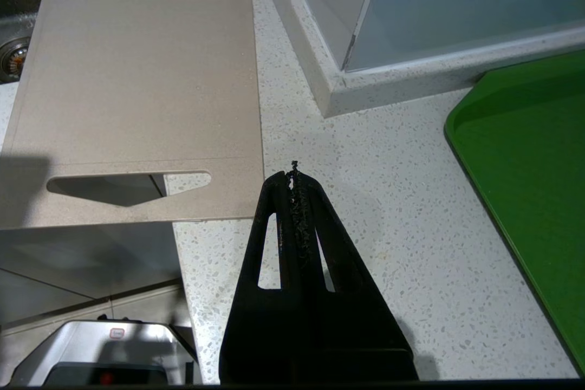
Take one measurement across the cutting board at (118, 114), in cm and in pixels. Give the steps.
Physical span ≈ 25.0 cm
Edges: (11, 114), (259, 114)
Span in pixels = 259 - 11 = 248 px
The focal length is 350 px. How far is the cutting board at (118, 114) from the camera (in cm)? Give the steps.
Distance = focal length × physical span / span in pixels = 350 × 25.0 / 248 = 35.3 cm
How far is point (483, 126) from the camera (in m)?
0.351
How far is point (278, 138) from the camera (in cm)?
34.1
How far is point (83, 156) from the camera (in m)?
0.329
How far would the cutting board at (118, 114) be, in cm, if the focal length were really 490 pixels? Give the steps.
Distance = focal length × physical span / span in pixels = 490 × 25.0 / 248 = 49.4 cm
